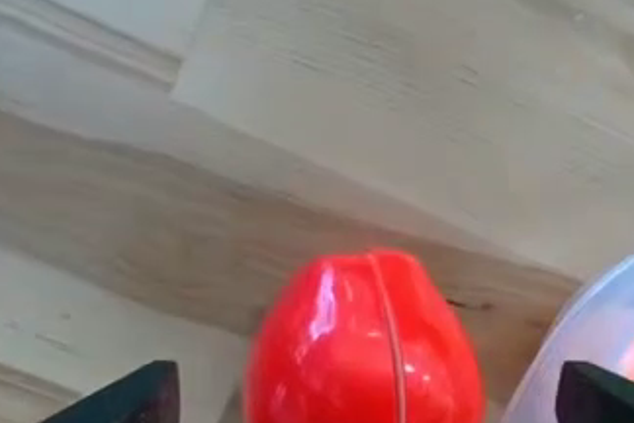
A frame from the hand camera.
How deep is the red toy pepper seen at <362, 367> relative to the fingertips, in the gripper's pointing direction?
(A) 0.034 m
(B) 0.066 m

A

